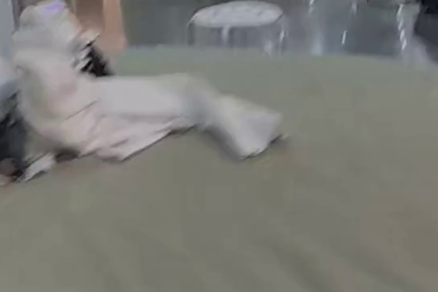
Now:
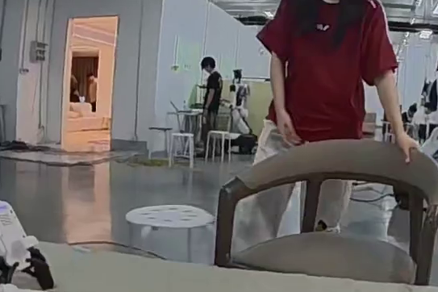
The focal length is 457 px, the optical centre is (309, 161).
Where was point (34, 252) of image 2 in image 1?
[92, 49]
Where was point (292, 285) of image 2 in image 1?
[360, 64]
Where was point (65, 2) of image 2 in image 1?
out of view
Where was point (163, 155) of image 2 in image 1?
out of view
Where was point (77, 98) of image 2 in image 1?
out of view
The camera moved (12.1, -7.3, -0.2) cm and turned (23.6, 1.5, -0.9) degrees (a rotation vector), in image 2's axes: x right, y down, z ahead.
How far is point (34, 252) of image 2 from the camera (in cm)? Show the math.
Same point in image 1: (92, 49)
Lens distortion: too large to triangulate
Depth ≈ 82.8 cm
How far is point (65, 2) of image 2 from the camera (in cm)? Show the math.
Same point in image 1: out of view, so can't triangulate
Depth ≈ 669.0 cm
